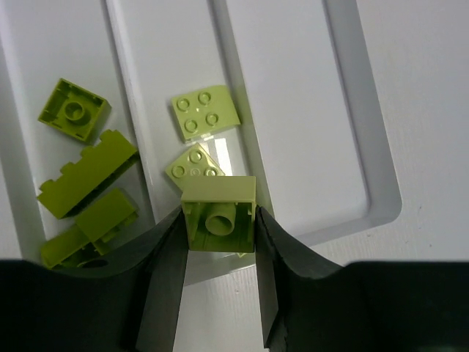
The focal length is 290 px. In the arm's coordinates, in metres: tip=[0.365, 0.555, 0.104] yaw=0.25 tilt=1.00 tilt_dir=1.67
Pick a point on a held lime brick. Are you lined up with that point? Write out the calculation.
Held lime brick: at (218, 202)
Spot straight below the gripper: (222, 212)
Offset right in the image ≈ -0.007 m
Offset up in the image ≈ 0.005 m
Image right, in the arm's axes = (cos(yaw), sin(yaw)) = (cos(0.25), sin(0.25)) = (0.969, 0.247)
Image up, in the arm's axes = (-sin(yaw), cos(yaw)) = (-0.247, 0.969)
Move = offset right * image right + offset up * image up = -0.007 * (0.969, 0.247) + 0.005 * (-0.247, 0.969) = (-0.008, 0.003) m
Goal = tip + move = (0.365, 0.555) + (-0.008, 0.003) = (0.357, 0.558) m
Distance to move = sqrt((-0.008)^2 + 0.003^2) = 0.009 m
Lined up (within 0.02 m)? 0.009 < 0.02, so yes
